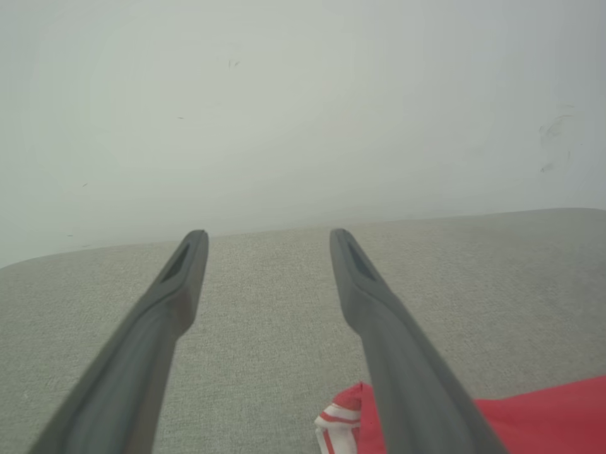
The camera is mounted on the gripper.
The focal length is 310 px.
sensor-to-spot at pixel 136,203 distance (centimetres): 62.2
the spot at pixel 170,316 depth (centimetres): 7.3
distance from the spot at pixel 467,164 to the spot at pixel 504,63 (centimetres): 21.6
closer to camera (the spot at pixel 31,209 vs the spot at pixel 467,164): spot at pixel 31,209
